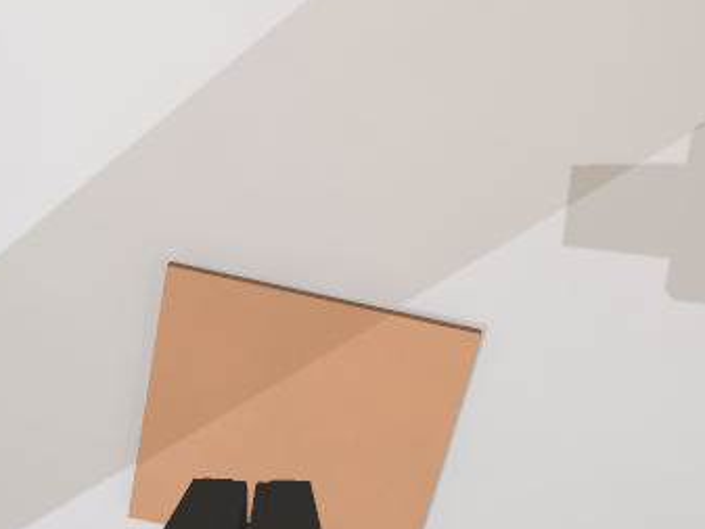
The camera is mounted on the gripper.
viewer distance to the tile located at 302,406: 212 millimetres.
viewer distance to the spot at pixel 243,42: 176 millimetres.
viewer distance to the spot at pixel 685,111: 177 millimetres.
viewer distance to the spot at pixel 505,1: 169 millimetres.
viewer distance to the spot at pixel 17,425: 222 millimetres.
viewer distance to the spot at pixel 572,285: 196 millimetres.
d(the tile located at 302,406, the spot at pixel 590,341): 72 millimetres.
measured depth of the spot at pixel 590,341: 202 millimetres.
